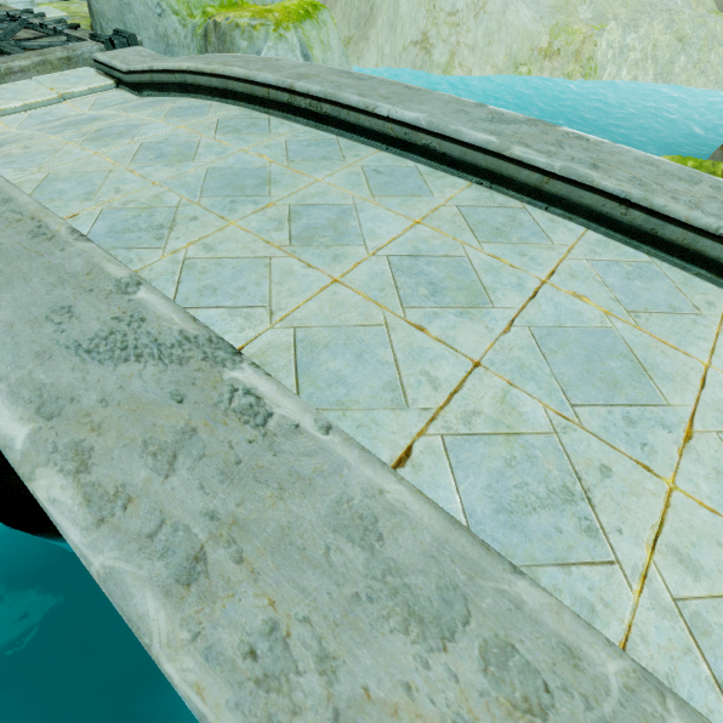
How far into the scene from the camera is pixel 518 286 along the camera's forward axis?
230 centimetres

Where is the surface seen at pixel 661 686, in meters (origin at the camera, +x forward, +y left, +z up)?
(0.92, -0.71, -0.76)

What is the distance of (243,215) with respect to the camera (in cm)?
265

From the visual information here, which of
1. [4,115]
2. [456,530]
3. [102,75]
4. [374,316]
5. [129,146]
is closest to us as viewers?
[456,530]

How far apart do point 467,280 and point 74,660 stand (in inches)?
496

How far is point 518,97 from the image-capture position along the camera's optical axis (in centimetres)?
3326

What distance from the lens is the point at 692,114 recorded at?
34.0 m

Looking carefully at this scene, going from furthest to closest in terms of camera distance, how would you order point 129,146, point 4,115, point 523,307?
1. point 4,115
2. point 129,146
3. point 523,307

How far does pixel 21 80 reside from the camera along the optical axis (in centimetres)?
519

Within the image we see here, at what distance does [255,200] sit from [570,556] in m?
2.76

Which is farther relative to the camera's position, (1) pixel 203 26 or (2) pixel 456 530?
(1) pixel 203 26

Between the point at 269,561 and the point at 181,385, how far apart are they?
2.15ft

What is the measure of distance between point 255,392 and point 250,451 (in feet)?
0.72

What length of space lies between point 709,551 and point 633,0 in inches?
2052

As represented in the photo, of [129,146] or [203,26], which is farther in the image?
[203,26]

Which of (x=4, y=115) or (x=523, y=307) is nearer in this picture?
(x=523, y=307)

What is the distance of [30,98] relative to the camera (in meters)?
4.82

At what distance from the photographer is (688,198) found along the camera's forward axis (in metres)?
2.45

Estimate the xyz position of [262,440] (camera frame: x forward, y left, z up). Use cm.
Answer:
(119, 31, -25)

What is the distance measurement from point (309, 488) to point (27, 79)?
735 cm

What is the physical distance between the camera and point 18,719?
8099 mm

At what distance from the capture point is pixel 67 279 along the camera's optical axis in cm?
161

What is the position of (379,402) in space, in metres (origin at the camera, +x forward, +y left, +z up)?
(1.72, -0.08, -0.18)
